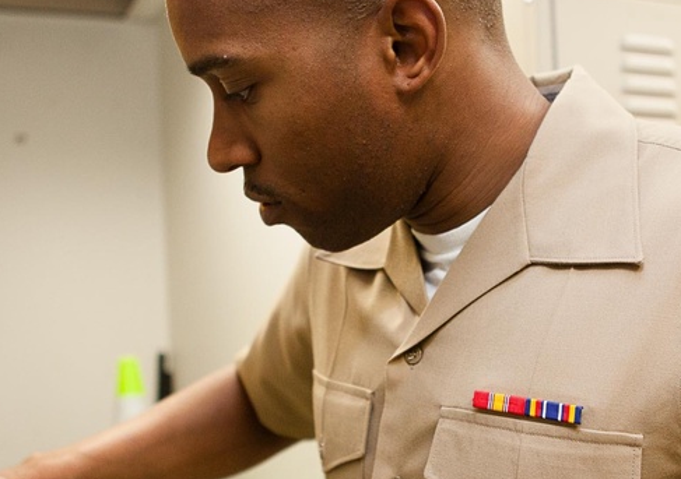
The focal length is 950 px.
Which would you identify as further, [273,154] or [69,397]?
[69,397]

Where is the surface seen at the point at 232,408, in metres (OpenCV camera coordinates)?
(-0.15, 0.24, 1.34)

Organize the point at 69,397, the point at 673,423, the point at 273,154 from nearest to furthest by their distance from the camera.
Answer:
the point at 673,423 < the point at 273,154 < the point at 69,397

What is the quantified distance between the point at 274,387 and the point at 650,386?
2.09 feet

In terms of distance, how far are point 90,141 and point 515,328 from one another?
2941 mm

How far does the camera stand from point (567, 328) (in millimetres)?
833

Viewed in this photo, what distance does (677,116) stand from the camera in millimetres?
1649

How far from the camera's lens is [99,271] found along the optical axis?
354cm

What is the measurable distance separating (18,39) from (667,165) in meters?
3.05

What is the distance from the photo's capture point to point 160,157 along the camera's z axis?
3652 millimetres

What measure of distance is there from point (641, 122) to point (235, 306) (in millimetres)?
1910

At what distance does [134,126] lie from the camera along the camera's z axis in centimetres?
362

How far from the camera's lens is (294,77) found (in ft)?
2.81

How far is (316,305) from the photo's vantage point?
1.17 metres

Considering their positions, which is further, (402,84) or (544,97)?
(544,97)

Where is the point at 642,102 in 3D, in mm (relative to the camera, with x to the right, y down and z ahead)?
(521, -235, 1634)

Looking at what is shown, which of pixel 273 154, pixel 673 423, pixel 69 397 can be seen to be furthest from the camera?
pixel 69 397

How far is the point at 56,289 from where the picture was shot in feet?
11.3

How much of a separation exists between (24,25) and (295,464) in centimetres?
205

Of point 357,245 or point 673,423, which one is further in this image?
point 357,245

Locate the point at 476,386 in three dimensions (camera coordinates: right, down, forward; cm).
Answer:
(13, 14, 86)

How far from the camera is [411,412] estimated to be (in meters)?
0.91

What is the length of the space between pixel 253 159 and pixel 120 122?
2816 mm
